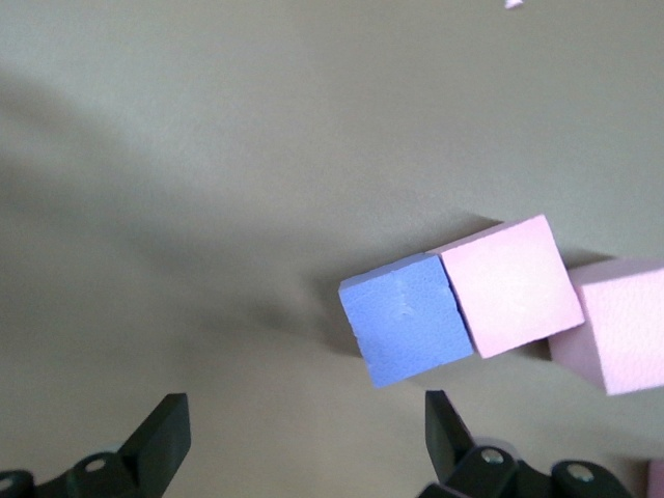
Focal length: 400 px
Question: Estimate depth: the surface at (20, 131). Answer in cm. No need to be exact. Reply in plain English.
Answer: The surface at (20, 131) has a depth from the camera of 29 centimeters.

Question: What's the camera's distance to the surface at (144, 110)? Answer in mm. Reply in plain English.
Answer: The distance between the lens and the surface at (144, 110) is 284 millimeters.

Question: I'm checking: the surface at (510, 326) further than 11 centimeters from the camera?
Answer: yes

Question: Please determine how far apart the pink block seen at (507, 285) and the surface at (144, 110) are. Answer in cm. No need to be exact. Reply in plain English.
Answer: A straight line from the pink block seen at (507, 285) to the surface at (144, 110) would be 27 centimeters long.

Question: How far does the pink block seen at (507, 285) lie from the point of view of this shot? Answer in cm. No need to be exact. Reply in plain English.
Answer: The z-distance from the camera to the pink block seen at (507, 285) is 21 centimeters.

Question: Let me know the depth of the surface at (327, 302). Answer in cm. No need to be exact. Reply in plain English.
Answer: The surface at (327, 302) sits 28 centimeters from the camera.

